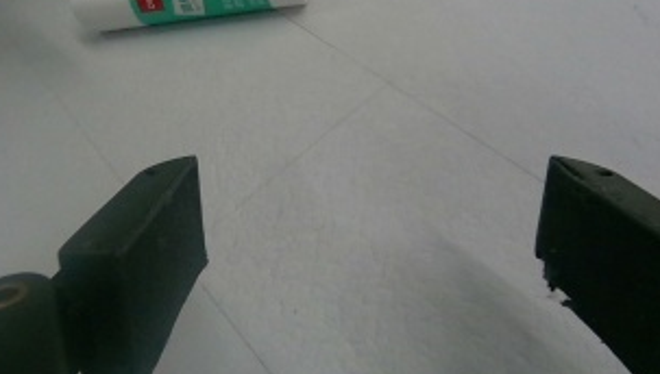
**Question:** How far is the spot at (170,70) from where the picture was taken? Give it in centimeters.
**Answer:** The depth is 18.9 cm.

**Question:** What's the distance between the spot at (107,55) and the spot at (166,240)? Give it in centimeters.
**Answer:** Roughly 15.3 cm in a straight line.

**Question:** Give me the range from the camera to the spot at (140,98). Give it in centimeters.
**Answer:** 18.3 cm.

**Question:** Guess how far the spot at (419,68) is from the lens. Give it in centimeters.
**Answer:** Its depth is about 17.2 cm.

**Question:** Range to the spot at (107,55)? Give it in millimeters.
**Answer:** Roughly 200 mm from the viewpoint.

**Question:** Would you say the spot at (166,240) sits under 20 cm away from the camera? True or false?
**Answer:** True.

